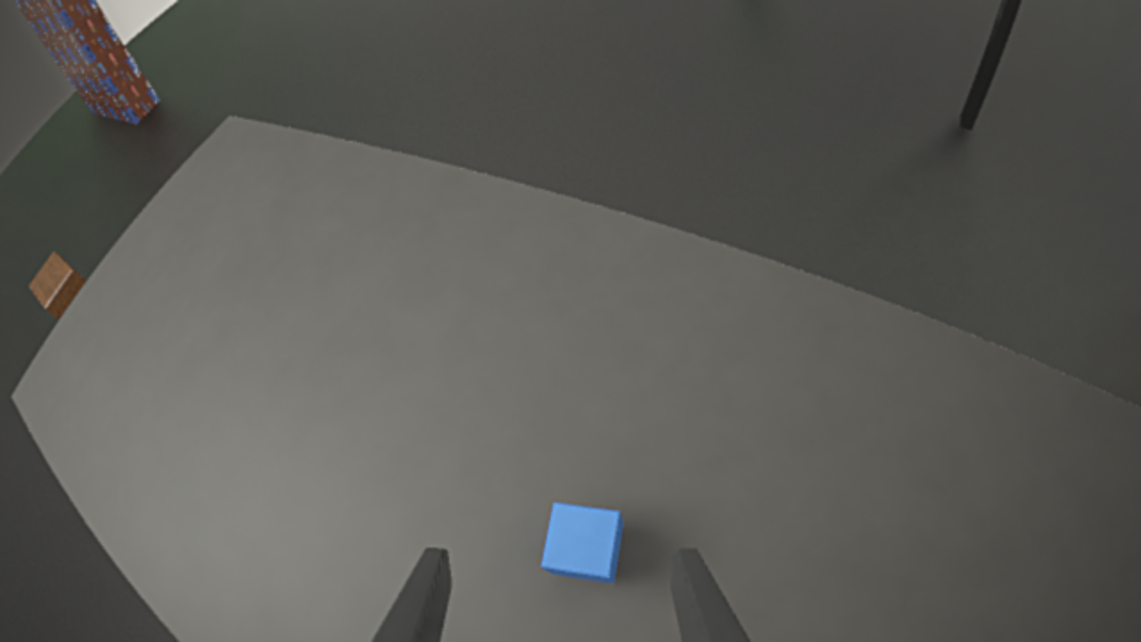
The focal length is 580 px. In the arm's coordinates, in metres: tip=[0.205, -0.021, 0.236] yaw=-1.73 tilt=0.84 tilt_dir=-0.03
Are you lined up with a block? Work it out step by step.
Block: pixel (583, 543)
Spot straight below the gripper: (613, 610)
Error right in the image ≈ -0.015 m
Error up in the image ≈ 0.040 m
Image right, in the arm's axes = (cos(yaw), sin(yaw)) = (cos(-1.73), sin(-1.73)) = (-0.159, -0.987)
Image up, in the arm's axes = (-sin(yaw), cos(yaw)) = (0.987, -0.159)
Move = error right × image right + error up × image up = -0.015 × (-0.159, -0.987) + 0.040 × (0.987, -0.159) = (0.042, 0.008) m
Target = tip + move = (0.205, -0.021) + (0.042, 0.008) = (0.247, -0.013) m
Length of the move = √(0.042² + 0.008²) = 0.043 m
Lined up (within 0.02 m)? 0.043 ≥ 0.02, so no
